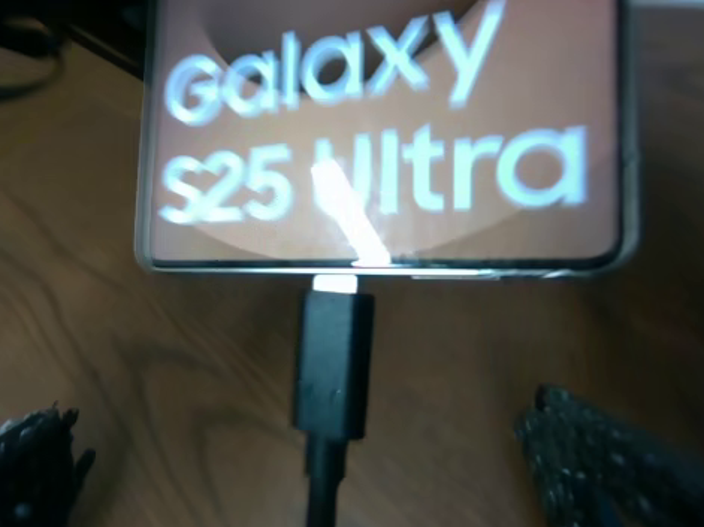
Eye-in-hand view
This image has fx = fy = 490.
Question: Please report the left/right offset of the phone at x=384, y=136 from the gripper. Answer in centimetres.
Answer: 1.5 right

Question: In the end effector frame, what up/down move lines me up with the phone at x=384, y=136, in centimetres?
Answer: 5.9 up

